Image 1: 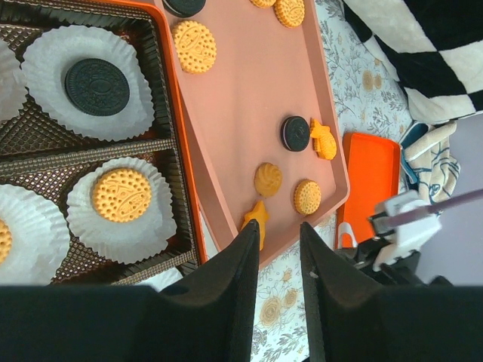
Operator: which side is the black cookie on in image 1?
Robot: left
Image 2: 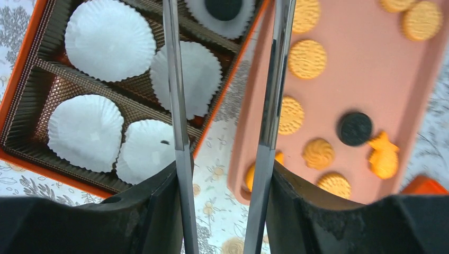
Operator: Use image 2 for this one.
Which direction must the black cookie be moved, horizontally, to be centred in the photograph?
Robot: left
